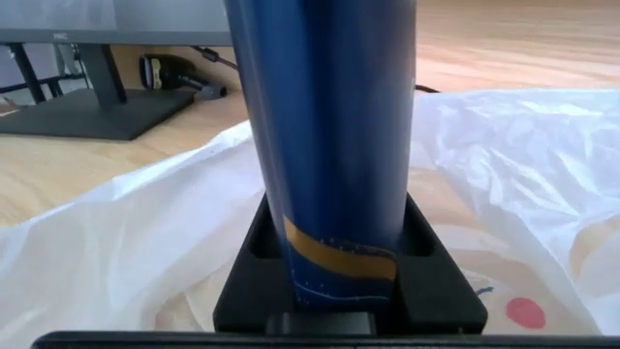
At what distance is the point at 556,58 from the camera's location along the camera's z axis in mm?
332

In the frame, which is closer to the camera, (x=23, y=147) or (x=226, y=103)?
(x=23, y=147)

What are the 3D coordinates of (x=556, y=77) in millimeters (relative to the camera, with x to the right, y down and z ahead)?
(267, -107, 338)

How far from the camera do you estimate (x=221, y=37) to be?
1.175ft

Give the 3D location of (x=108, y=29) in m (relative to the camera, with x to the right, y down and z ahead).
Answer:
(-0.243, -0.178, 0.381)

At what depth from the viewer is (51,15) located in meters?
0.394

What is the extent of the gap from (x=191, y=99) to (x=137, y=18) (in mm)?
147

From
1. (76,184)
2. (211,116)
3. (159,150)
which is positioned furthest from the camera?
(211,116)

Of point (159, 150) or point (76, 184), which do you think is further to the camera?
point (159, 150)

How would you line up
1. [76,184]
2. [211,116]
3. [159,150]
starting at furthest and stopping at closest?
[211,116] → [159,150] → [76,184]

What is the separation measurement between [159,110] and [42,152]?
0.471 feet

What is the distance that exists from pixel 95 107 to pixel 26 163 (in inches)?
6.05

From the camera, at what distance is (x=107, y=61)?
1.444ft

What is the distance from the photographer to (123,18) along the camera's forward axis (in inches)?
14.67

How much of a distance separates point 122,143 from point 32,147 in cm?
10.7

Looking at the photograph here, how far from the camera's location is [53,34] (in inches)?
15.78

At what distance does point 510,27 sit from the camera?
33.9 centimetres

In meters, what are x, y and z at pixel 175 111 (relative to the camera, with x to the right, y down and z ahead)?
(-0.196, -0.094, 0.463)

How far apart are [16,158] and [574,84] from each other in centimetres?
61.7

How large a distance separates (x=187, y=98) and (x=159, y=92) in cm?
5.8

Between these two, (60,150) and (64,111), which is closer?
(60,150)

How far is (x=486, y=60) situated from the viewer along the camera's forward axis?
1.190 ft

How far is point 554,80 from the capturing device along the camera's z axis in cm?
34.1
